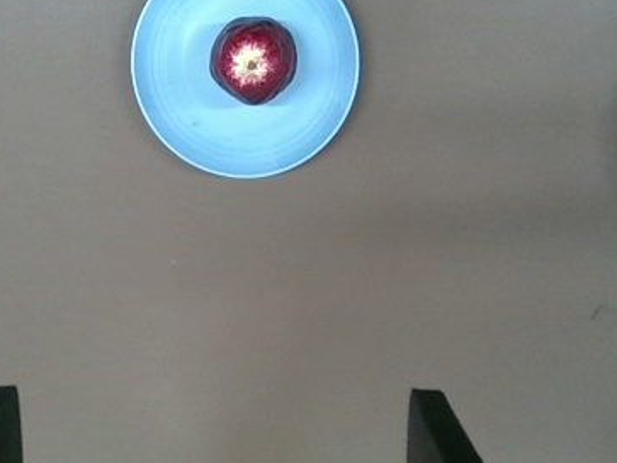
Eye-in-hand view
Along a one-metre shelf, which could you line up more of, end to end: the blue plate near (233, 138) or the dark red apple near (252, 65)?

the dark red apple

In a smallest-to-largest lineup, would putting the blue plate near (233, 138) after the dark red apple near (252, 65) be a mistake?

no

